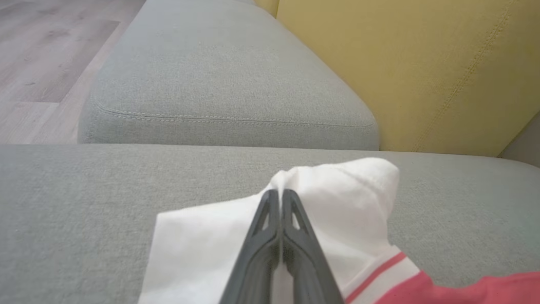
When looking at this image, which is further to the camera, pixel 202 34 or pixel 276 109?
pixel 202 34

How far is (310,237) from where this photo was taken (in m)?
0.078

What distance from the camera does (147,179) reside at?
0.718 feet

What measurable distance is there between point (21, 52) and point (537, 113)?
196.8cm

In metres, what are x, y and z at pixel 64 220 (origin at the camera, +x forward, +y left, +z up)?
(0.171, 0.142, -0.047)

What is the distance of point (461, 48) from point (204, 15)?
67.6cm

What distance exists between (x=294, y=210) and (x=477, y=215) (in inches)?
10.75

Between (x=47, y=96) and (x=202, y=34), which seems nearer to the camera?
(x=202, y=34)

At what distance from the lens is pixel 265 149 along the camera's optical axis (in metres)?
0.318

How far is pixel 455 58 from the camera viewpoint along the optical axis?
439 millimetres

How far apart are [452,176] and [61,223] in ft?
1.371

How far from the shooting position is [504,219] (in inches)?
10.18

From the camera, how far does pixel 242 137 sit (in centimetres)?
42.2

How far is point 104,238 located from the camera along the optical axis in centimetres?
16.3

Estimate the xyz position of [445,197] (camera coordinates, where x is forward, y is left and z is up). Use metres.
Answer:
(0.271, -0.199, -0.051)

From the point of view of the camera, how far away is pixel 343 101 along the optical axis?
0.532 metres

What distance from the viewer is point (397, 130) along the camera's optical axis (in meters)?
0.552

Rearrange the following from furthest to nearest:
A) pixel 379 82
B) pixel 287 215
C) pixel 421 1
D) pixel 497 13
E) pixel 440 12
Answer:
pixel 379 82 → pixel 421 1 → pixel 440 12 → pixel 497 13 → pixel 287 215

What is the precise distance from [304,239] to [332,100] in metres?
0.473

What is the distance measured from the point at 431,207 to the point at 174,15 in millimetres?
797

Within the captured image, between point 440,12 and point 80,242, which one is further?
point 440,12

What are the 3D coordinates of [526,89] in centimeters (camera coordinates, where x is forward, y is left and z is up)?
(45.6, -49.3, 12.2)

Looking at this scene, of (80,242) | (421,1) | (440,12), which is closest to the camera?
(80,242)
